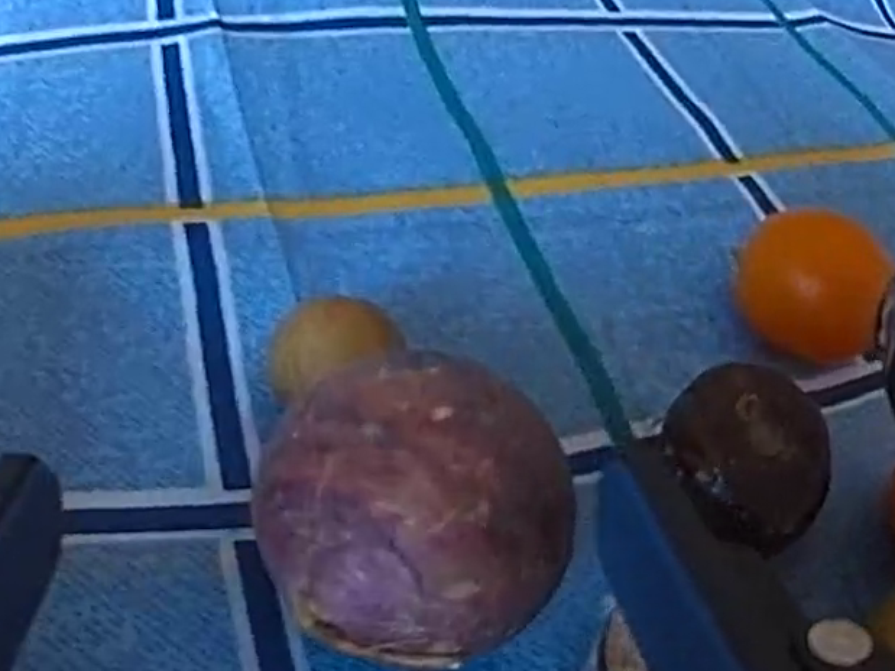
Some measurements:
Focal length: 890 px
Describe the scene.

Several round fruits or vegetables rest on a blue striped cloth. A large purple one sits between the gripper's fingers, with a small yellowish one behind it. A dark brown one and a bright orange one are off to the right.

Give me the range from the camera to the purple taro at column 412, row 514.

It's roughly 4.4 inches from the lens.

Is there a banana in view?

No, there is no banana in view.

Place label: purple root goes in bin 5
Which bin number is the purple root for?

The purple root goes in bin 5.

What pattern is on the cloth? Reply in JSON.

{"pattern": "crossing stripes", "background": "blue", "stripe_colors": ["dark blue", "white", "green", "yellow"]}

